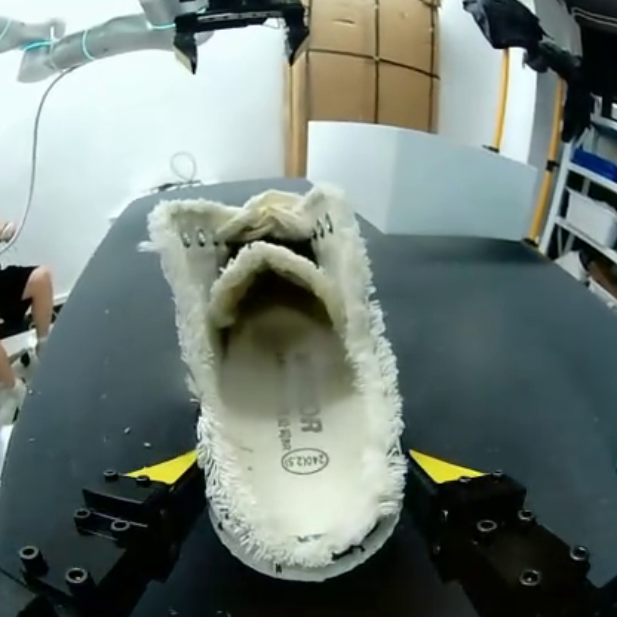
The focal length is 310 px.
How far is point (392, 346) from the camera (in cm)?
20.8
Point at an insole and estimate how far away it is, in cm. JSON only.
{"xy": [294, 417], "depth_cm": 12.2}
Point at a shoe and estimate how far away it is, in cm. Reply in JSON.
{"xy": [286, 353], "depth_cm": 14.0}
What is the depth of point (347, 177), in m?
0.446
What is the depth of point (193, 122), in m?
1.112
